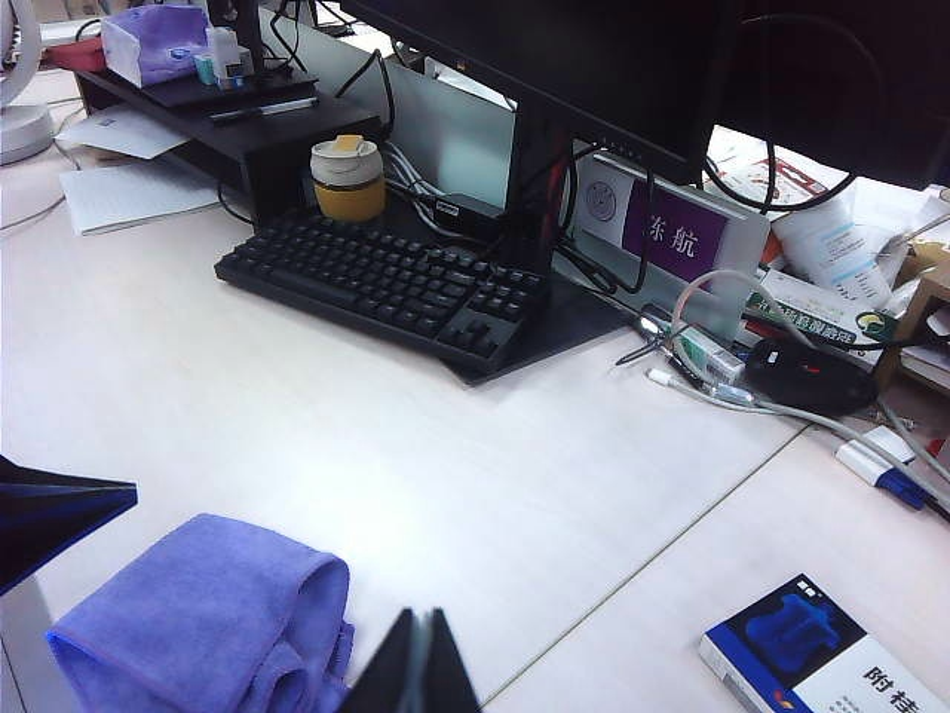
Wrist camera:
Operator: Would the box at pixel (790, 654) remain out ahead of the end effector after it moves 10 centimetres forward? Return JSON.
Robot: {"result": true}
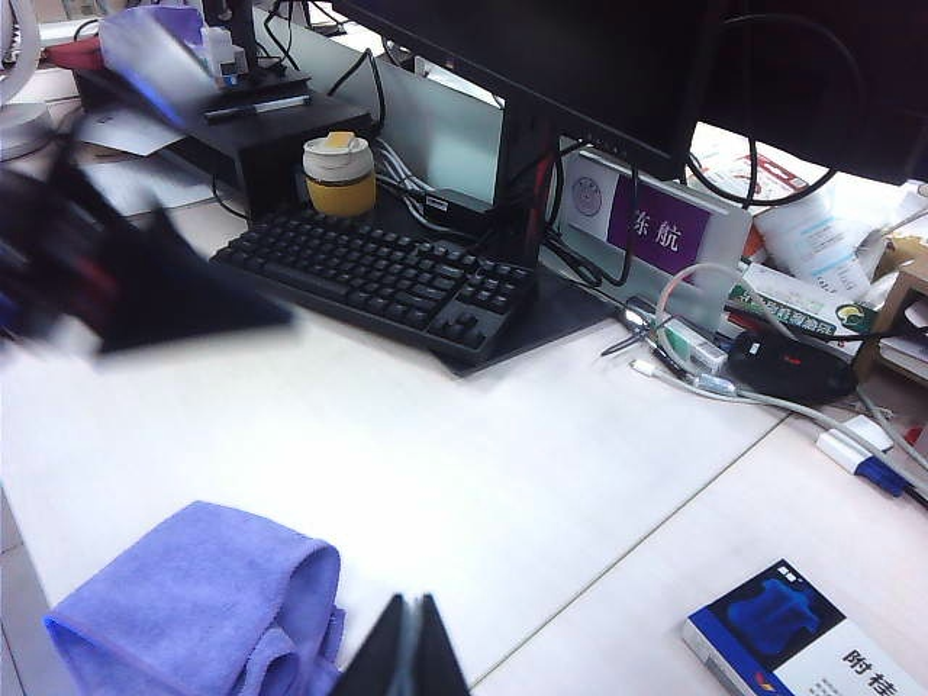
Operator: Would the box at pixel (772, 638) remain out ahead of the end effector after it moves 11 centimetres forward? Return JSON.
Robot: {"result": true}
